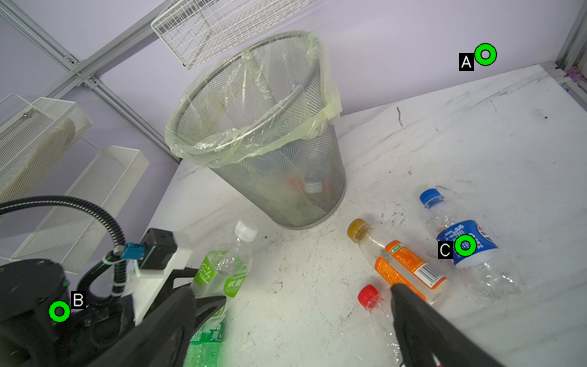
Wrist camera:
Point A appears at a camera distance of 46.2 cm.
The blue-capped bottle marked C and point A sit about 43.9 cm from each other.
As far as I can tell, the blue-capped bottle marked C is 27.8 cm from the camera.
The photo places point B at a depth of 17.7 cm.
